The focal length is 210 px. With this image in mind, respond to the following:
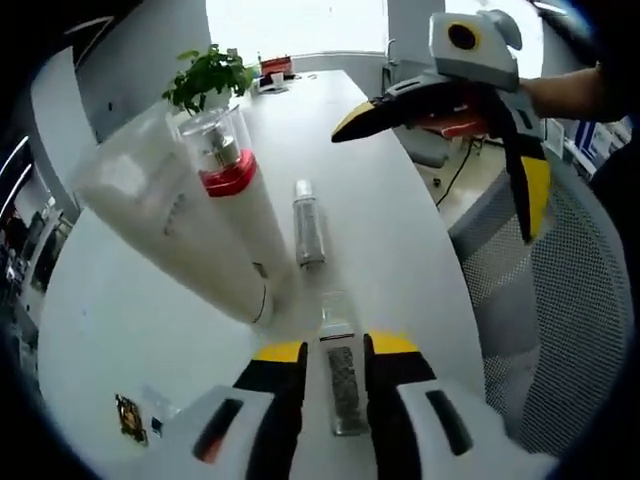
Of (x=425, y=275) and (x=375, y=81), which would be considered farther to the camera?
(x=375, y=81)

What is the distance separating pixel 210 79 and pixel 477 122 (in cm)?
82.3

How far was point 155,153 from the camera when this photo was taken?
0.061 metres

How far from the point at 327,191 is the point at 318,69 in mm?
2101

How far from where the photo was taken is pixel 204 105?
0.606 meters

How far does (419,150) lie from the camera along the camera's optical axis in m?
1.043

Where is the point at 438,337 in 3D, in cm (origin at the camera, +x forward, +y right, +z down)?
(16.0, 10.8, 9.2)

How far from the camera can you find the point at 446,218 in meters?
1.253

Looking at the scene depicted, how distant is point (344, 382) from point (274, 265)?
12.1 centimetres

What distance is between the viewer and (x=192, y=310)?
0.629 ft

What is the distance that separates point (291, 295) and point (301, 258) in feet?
0.125

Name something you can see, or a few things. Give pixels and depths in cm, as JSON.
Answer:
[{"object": "white table", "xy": [400, 241], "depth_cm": 23.1}]

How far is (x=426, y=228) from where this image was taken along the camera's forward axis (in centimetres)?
23.9

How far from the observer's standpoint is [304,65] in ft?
5.170

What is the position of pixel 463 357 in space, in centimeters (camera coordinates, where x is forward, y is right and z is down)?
(14.3, 13.2, 11.2)

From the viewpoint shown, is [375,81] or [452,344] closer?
[452,344]

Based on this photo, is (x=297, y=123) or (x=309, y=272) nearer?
(x=309, y=272)

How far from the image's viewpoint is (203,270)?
0.092 meters
